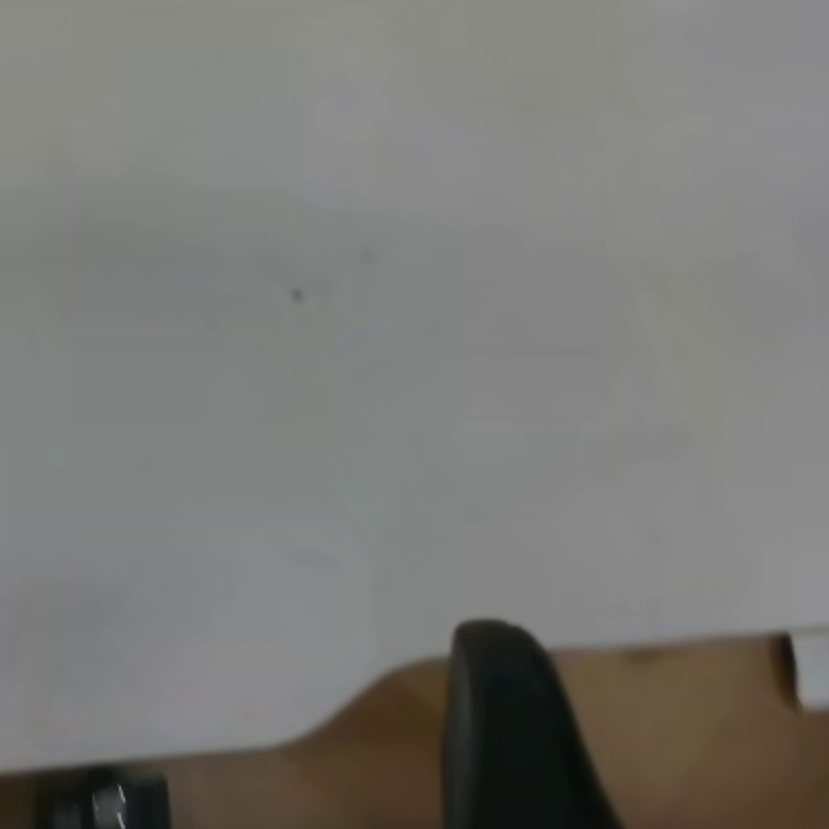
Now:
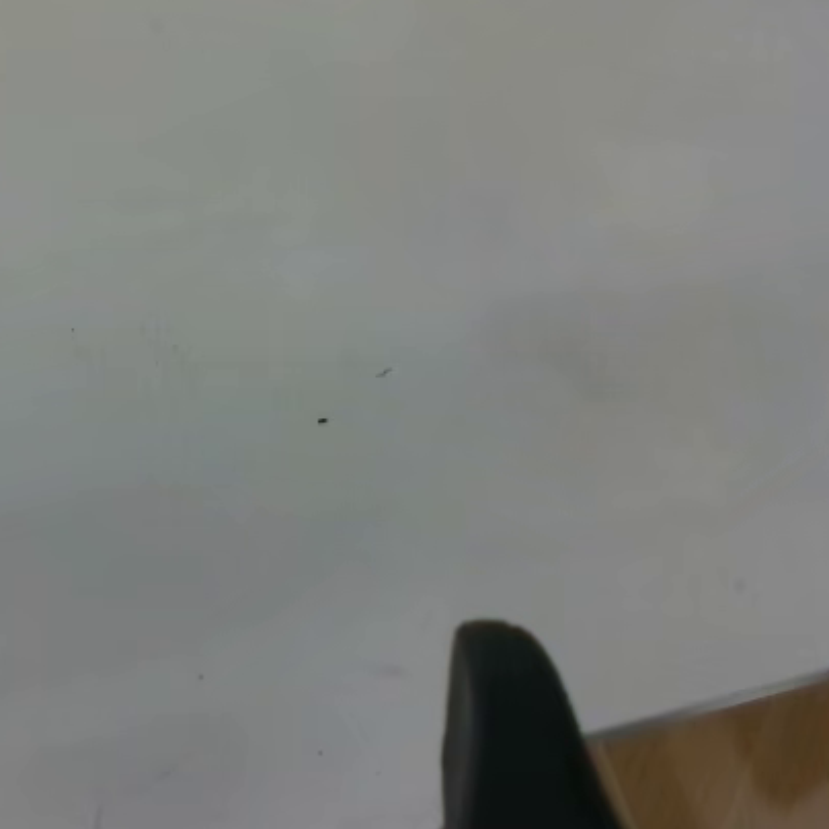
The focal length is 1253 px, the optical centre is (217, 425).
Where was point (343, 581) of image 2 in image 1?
[281, 469]
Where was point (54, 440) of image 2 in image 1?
[20, 267]
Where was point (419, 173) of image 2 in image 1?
[449, 53]
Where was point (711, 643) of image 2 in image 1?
[611, 593]
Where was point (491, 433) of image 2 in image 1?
[456, 349]
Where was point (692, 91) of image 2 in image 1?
[745, 22]
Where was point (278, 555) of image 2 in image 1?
[223, 430]
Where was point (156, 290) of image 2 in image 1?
[153, 125]
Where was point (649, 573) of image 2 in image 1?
[572, 516]
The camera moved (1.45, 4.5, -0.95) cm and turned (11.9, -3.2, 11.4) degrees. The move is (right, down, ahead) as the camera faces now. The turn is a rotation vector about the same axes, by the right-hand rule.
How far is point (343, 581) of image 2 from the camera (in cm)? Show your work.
Match in image 1: (281, 469)
Lens distortion: small
Corrected for the turn = (281, 469) rotated by (-11.9, 3.2, -11.4) degrees = (388, 713)
Shift in y = 713 - 581 = 132 px
Pixels from centre = 713 - 425 = 288 px
Depth = (focal length * move down - pixels from centre * move ahead) / shift = (1253 * 4.5 - 288 * (-0.95)) / 132 = (5638.5 - (-273.6)) / 132 = 5912.1 / 132 = 44.8 cm
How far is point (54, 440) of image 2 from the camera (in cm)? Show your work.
Match in image 1: (20, 267)
Lens distortion: small
Corrected for the turn = (20, 267) rotated by (-11.9, 3.2, -11.4) degrees = (90, 562)
Shift in y = 562 - 440 = 122 px
Pixels from centre = 562 - 425 = 137 px
Depth = (focal length * move down - pixels from centre * move ahead) / shift = (1253 * 4.5 - 137 * (-0.95)) / 122 = (5638.5 - (-130.15)) / 122 = 5768.65 / 122 = 47.3 cm
